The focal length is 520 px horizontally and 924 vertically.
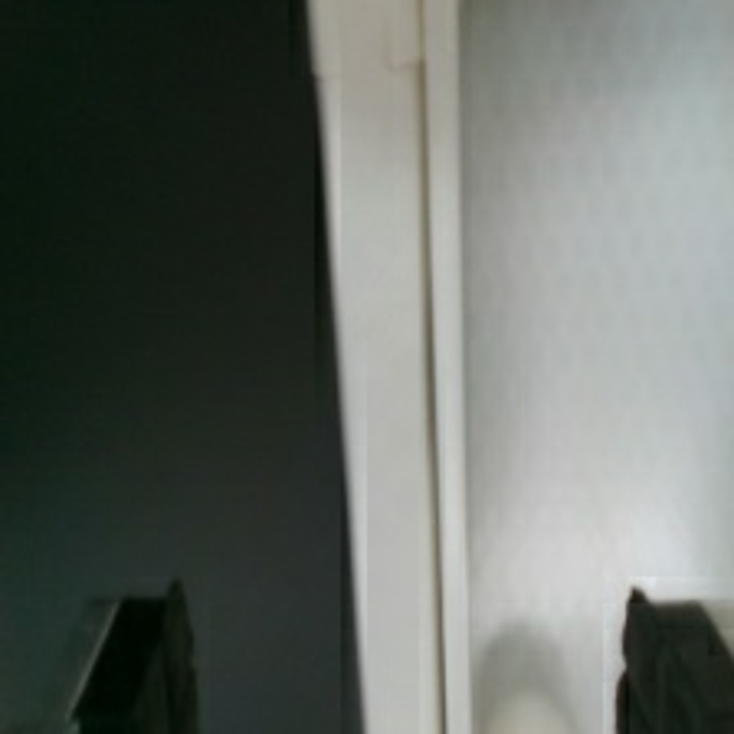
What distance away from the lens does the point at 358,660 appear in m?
0.19

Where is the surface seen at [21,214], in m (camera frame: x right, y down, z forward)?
(-0.122, -0.029, 0.180)

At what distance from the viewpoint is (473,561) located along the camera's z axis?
6.89 inches

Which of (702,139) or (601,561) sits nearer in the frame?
(702,139)

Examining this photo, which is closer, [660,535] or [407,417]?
[407,417]

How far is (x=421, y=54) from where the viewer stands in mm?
121

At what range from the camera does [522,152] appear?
14.5 cm

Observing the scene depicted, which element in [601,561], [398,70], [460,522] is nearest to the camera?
[398,70]

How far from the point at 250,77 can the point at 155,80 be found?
0.102ft

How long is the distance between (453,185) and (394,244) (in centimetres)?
1.7

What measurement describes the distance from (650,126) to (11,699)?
0.28 m

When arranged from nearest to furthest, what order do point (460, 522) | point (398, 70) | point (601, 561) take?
point (398, 70)
point (460, 522)
point (601, 561)

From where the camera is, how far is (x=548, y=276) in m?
0.15

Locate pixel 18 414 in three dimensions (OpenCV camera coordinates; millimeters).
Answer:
(-135, 11, 198)

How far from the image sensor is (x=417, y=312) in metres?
0.13

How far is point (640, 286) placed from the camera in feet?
0.48

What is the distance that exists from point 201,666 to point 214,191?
107 mm

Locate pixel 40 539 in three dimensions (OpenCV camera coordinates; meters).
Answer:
(-0.133, 0.040, 0.209)

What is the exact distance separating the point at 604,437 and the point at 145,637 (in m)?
0.13

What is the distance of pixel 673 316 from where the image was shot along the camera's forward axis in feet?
0.48

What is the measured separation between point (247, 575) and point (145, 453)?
0.04m

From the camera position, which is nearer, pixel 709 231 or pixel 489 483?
pixel 709 231

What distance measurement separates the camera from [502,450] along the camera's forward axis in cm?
16.5
